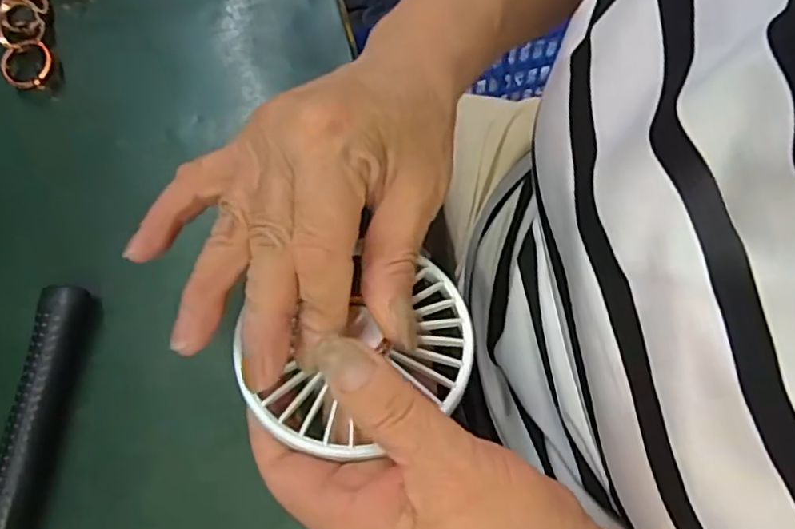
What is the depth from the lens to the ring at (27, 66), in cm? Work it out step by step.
Edges: (0, 66), (55, 66)
Actual size across the line of sight ≈ 2.9 cm
Size in pixels = 55 − 0 = 55 px
Focal length ≈ 610 px
Distance = focal length × actual size ÷ size in pixels = 610 × 2.9 ÷ 55 = 32.2 cm
